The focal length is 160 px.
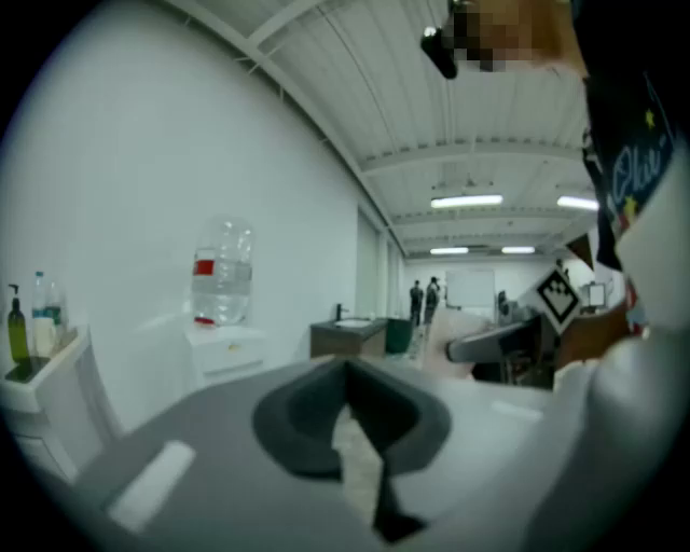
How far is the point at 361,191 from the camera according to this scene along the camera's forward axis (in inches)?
99.25

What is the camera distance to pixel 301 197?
4.188ft

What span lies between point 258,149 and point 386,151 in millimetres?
1741

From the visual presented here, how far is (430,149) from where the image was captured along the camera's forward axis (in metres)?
1.643

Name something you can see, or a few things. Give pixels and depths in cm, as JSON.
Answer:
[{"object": "dispenser", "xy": [229, 350], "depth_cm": 46.3}]

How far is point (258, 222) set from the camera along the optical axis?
923 mm

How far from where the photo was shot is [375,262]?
3569 mm

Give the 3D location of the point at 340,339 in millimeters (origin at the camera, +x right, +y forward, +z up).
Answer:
(-46, 1194, -485)

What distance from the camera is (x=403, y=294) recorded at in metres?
5.217

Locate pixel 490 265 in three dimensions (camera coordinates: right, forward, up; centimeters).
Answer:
(463.2, 423.5, 32.1)

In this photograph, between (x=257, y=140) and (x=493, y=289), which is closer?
(x=257, y=140)

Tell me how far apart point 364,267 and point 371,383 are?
291.8cm

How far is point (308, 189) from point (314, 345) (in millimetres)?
1384

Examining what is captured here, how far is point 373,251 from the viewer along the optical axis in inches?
136.09

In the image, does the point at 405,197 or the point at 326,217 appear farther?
the point at 405,197

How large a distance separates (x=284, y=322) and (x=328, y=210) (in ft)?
3.911

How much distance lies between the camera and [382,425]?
0.218 feet

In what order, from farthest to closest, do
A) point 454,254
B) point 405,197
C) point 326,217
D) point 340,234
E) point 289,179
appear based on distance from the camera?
point 454,254 > point 405,197 > point 340,234 > point 326,217 > point 289,179
